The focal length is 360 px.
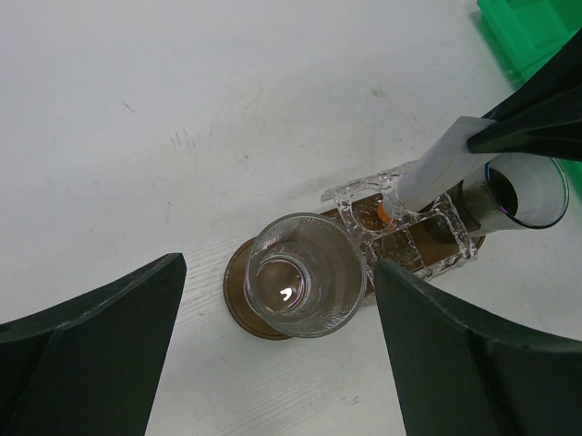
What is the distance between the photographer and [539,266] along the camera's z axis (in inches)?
17.55

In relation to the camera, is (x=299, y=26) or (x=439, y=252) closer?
(x=439, y=252)

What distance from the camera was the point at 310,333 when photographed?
0.231 m

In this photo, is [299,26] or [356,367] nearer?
[356,367]

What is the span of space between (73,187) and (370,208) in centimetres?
28.2

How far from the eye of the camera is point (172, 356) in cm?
33.0

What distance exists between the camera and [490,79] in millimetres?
511

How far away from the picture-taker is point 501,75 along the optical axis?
518 mm

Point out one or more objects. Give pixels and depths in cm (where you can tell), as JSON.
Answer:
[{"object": "clear cup", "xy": [305, 274]}, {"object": "tray", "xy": [238, 296], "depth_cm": 32.8}, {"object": "toothpaste", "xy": [438, 168], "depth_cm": 25.1}]

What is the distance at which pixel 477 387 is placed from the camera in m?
0.066

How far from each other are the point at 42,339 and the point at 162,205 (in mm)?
310

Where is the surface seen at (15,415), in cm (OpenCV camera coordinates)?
(-4.9, 3.5, 6.3)

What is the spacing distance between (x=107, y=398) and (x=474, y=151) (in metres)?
0.223

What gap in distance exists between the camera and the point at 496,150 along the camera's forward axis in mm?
214

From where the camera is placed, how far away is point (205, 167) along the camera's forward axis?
0.385m

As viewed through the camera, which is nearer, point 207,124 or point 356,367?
point 356,367

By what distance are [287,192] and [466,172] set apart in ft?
0.640

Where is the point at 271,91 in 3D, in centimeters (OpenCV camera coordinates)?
(-2.3, -14.8, 42.7)
